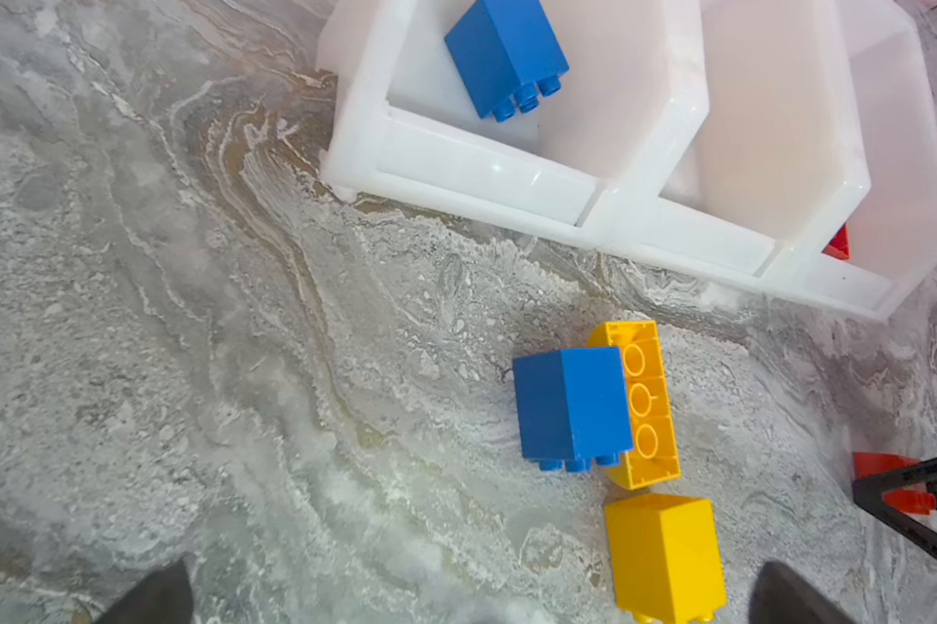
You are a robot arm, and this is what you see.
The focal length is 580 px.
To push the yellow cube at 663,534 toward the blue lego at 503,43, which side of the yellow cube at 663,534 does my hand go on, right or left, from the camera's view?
Right.
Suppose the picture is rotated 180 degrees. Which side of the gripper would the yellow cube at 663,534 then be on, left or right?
Left.
